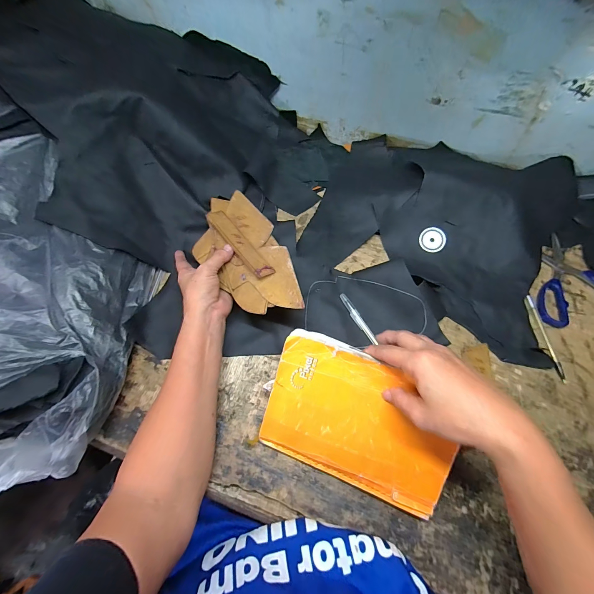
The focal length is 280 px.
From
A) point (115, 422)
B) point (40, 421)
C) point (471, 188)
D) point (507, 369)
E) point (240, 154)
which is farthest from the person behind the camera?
point (240, 154)

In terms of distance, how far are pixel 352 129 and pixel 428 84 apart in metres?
0.144

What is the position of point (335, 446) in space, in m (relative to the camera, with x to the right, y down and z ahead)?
(0.042, 0.164, 0.311)

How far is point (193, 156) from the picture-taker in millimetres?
468

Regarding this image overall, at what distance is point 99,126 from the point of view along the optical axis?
0.395m

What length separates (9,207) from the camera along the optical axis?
339 millimetres

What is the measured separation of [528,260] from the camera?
17.37 inches

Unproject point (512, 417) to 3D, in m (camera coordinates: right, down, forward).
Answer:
(0.157, 0.088, 0.207)

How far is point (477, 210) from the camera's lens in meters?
0.447

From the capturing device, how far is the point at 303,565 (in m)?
0.269

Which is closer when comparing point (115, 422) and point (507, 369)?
point (115, 422)

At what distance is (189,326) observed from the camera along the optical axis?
1.106 feet

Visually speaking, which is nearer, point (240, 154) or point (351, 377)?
point (351, 377)

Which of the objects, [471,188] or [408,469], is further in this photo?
[471,188]

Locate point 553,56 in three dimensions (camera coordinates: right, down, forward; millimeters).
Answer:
(342, -321, 380)

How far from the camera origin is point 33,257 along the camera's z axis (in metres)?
0.330

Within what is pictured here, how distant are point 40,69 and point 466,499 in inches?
28.82

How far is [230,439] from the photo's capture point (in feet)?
1.142

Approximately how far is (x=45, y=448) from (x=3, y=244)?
0.757 ft

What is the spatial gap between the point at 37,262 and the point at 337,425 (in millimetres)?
389

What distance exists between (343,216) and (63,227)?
0.406 meters

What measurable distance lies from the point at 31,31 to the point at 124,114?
0.149 meters

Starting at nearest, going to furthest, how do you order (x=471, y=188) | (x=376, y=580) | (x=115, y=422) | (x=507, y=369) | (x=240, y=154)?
(x=376, y=580) → (x=115, y=422) → (x=507, y=369) → (x=471, y=188) → (x=240, y=154)
